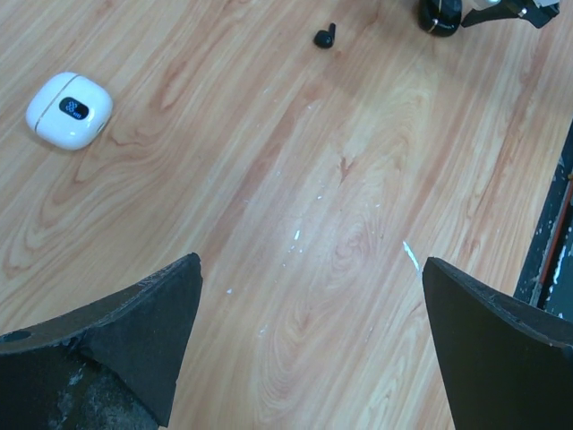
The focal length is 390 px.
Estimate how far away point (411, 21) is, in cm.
39.6
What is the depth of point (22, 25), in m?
0.292
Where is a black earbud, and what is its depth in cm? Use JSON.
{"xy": [326, 35], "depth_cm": 35.1}
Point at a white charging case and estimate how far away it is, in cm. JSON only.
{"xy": [70, 107], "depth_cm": 26.8}
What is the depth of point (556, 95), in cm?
43.4
